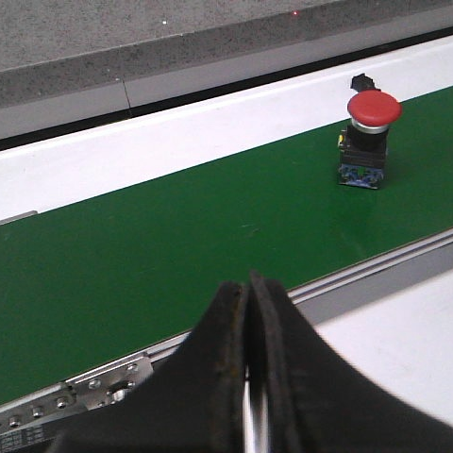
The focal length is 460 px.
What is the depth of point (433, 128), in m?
0.43
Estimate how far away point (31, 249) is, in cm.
35.8
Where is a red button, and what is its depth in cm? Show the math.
Location: (372, 108)
Edge pixels: (347, 108), (401, 108)
Size in pixels = 401 - 347 = 54 px
Actual size ≈ 3.8 cm
Depth = focal length * actual size / size in pixels = 460 * 3.8 / 54 = 32.4 cm
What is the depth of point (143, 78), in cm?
54.6
